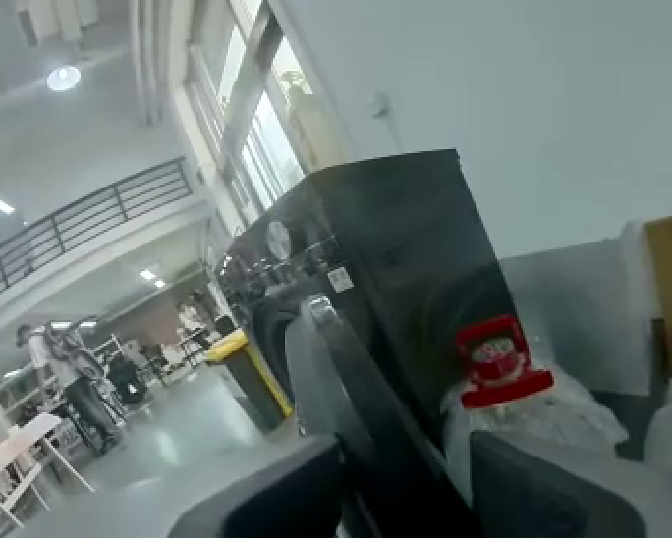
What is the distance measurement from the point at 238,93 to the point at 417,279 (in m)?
3.259

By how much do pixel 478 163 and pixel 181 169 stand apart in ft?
19.556

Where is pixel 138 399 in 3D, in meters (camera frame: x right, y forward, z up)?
(-3.443, 4.535, -2.119)

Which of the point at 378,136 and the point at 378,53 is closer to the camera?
the point at 378,53

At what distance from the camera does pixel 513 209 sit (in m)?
0.929

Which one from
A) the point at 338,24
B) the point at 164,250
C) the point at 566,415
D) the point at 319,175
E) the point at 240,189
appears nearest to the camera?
the point at 566,415

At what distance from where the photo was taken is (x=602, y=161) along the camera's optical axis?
2.003 feet

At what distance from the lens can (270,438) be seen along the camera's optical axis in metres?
1.562

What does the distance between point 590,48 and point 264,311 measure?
3.549 ft

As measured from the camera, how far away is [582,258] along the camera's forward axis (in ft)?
1.980

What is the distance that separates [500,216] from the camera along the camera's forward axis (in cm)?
98.9

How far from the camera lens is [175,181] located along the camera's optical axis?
5.464 meters

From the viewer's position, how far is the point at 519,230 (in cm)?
94.0

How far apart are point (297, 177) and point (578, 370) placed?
2690 mm

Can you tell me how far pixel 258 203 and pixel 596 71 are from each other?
12.836ft

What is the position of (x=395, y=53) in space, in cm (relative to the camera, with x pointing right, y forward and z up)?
(20.3, 105.1, 87.7)

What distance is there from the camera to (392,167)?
1.743 ft

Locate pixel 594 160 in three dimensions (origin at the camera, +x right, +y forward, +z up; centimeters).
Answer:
(72.1, 62.8, 33.6)

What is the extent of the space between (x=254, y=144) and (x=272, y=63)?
1015 millimetres

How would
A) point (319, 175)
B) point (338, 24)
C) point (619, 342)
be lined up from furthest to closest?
point (338, 24)
point (619, 342)
point (319, 175)

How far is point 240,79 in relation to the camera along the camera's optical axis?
9.017 ft

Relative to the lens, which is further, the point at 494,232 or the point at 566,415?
the point at 494,232

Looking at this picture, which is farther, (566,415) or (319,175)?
(319,175)
